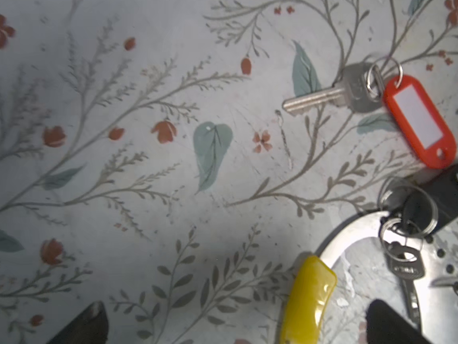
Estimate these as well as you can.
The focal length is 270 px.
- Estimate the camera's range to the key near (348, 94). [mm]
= 137
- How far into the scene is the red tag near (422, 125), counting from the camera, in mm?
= 135
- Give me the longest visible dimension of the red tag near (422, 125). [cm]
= 4.9
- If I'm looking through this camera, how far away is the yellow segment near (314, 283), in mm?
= 125
